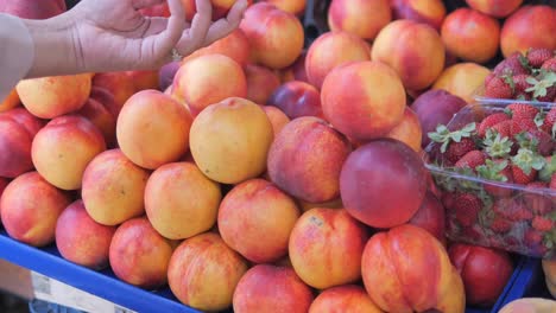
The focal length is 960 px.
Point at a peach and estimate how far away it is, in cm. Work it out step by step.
Location: (380, 185)
Edges: (365, 223), (402, 142)
Size in pixels = sqrt((402 - 365)^2 + (223 - 142)^2) = 89 px
True size: about 6.8 cm
Depth = focal length * true size / size in pixels = 960 * 6.8 / 89 = 73.3 cm
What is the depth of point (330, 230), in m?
0.750
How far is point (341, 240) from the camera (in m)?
0.748
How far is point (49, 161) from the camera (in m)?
0.887
